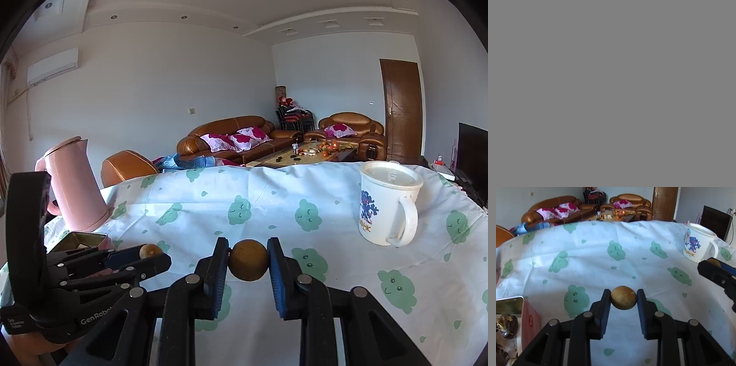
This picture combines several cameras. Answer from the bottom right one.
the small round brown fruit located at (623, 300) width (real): 26 millimeters
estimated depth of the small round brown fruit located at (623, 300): 103 millimeters
